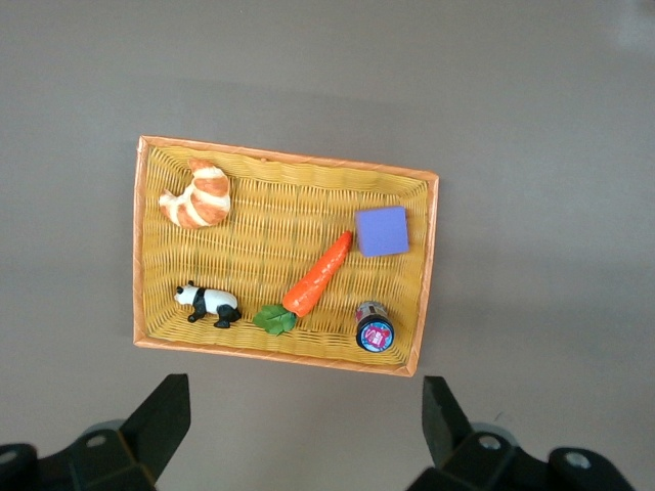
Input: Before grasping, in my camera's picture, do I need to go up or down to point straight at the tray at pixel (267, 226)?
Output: up
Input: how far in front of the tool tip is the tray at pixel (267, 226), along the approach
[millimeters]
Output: approx. 425 millimetres
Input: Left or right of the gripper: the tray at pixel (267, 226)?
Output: left
